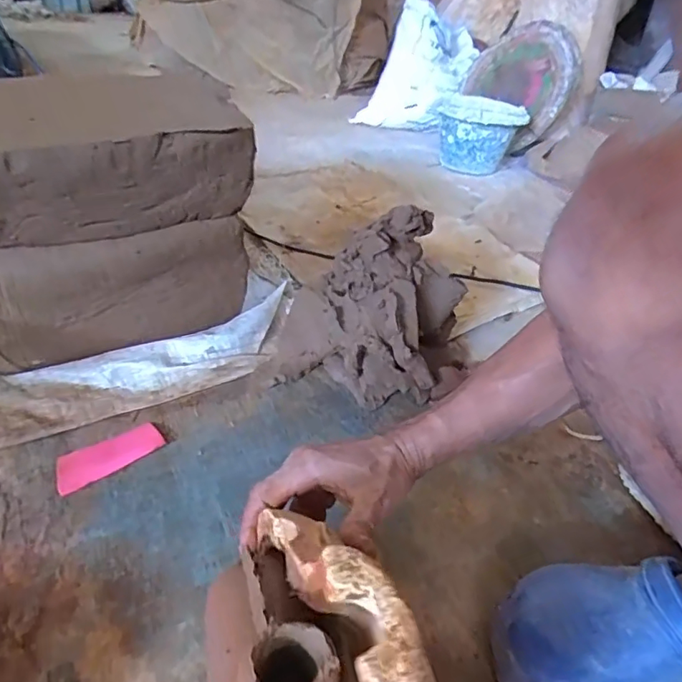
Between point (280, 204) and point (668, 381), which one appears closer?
point (668, 381)

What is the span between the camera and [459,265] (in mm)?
970

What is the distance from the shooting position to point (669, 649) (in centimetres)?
39.7

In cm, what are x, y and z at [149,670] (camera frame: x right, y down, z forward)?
(-15.0, 25.8, 41.3)

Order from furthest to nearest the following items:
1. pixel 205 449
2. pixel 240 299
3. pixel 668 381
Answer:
pixel 240 299 > pixel 205 449 > pixel 668 381

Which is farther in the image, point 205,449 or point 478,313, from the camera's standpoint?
point 478,313

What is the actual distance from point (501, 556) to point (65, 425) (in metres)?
0.494

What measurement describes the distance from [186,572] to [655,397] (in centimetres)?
41.5

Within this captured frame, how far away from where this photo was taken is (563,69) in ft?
4.475

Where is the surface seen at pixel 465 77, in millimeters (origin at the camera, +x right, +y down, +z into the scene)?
(386, -818, 1586)

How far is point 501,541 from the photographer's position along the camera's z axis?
0.537 metres

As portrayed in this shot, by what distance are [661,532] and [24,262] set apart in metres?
0.747

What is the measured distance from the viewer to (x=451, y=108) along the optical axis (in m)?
1.311

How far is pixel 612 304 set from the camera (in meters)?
0.214

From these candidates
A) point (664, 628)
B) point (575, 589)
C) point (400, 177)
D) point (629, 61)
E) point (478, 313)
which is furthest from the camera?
point (629, 61)

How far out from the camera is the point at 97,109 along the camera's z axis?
105.1 cm

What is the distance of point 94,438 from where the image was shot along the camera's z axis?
23.05 inches

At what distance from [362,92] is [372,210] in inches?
47.16

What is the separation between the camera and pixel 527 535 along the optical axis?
0.544 meters

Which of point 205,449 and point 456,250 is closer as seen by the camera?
point 205,449

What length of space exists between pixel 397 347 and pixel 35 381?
1.468 feet

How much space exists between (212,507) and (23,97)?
610 mm

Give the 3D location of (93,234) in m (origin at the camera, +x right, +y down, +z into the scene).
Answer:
(-0.283, -0.122, 0.588)
